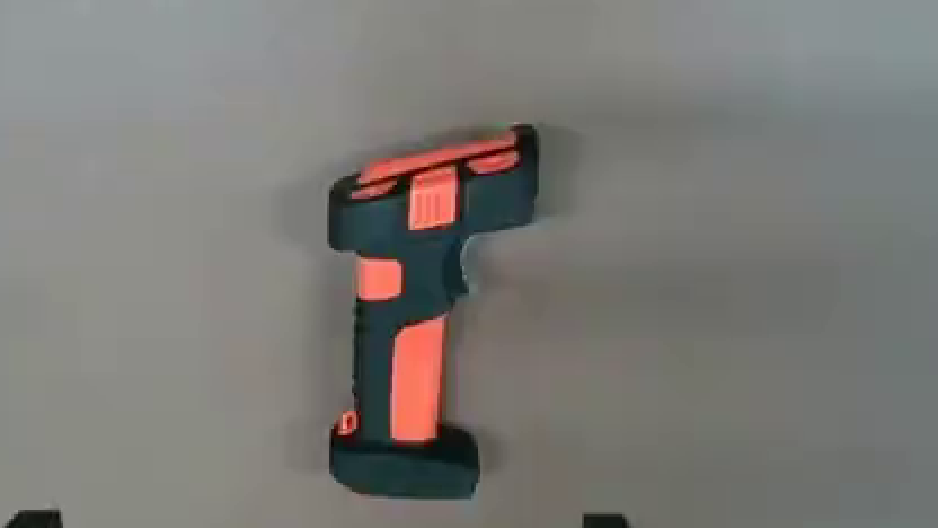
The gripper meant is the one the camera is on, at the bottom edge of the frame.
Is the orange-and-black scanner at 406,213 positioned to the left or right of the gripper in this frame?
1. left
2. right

2

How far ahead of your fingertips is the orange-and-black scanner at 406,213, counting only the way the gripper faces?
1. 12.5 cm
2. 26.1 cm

2

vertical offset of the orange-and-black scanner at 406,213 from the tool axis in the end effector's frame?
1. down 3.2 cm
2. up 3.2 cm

2

